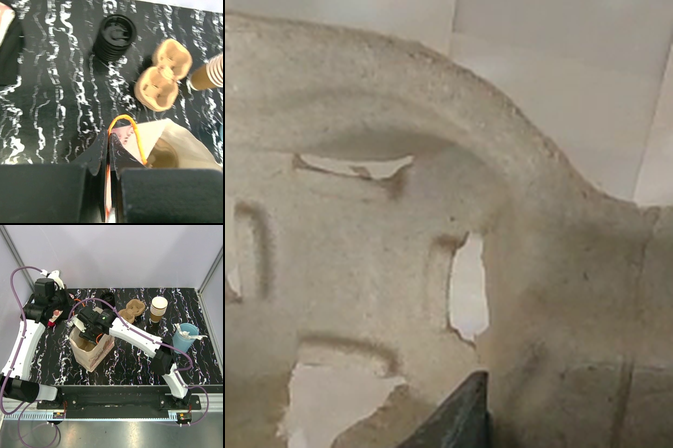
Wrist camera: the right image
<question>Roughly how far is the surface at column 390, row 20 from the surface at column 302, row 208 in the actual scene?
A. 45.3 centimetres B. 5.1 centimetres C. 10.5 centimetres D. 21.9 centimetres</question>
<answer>C</answer>
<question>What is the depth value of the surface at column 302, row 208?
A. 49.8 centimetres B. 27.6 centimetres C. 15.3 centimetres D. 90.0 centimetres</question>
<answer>C</answer>
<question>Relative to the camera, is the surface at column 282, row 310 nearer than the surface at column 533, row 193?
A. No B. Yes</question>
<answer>A</answer>
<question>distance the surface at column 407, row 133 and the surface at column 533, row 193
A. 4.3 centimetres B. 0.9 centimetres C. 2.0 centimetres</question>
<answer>C</answer>
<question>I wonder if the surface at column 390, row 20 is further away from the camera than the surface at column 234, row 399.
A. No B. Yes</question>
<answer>B</answer>
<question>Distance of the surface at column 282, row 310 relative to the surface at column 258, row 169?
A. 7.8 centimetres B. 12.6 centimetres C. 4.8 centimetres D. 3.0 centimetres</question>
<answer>D</answer>
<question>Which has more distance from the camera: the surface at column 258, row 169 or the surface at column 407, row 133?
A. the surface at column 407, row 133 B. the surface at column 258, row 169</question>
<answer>B</answer>
